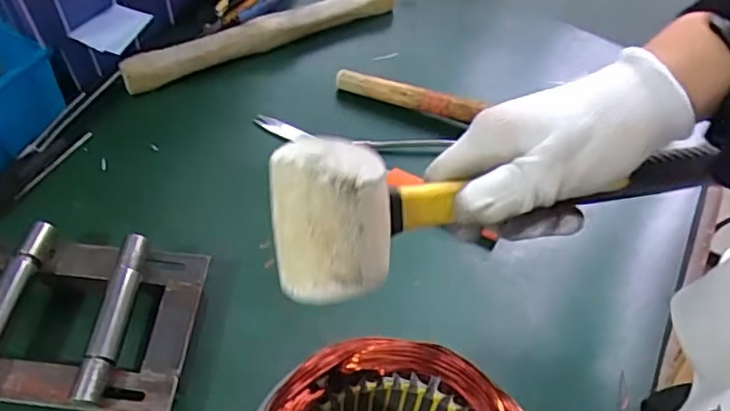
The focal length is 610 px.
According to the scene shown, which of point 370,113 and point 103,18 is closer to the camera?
point 103,18

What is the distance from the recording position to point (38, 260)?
18.98 inches

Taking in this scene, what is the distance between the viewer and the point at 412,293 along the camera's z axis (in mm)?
512

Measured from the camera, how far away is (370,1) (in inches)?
29.41

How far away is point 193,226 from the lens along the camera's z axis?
0.56 meters

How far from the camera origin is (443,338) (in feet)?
1.68

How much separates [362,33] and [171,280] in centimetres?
40.6

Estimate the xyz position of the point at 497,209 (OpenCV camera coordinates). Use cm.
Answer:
(6.1, 0.2, 28.2)

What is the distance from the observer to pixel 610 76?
293 mm

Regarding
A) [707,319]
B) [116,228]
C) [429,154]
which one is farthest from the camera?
[429,154]

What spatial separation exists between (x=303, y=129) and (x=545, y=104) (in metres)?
0.38

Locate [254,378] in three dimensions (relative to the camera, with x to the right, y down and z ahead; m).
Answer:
(-0.087, 0.136, 0.477)

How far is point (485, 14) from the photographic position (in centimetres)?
78.6

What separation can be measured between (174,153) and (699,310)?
47.7cm

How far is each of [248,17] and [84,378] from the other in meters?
0.43

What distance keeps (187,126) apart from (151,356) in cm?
26.4

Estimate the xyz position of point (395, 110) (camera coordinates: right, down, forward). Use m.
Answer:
(0.032, -0.102, 0.658)

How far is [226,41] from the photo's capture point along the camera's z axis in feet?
2.21

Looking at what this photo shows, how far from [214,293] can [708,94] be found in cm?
37.8

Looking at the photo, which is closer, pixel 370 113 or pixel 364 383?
pixel 364 383

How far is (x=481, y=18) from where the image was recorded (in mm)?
778

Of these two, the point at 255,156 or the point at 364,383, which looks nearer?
the point at 364,383

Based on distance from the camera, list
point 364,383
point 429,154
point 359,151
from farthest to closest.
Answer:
point 429,154 > point 364,383 > point 359,151
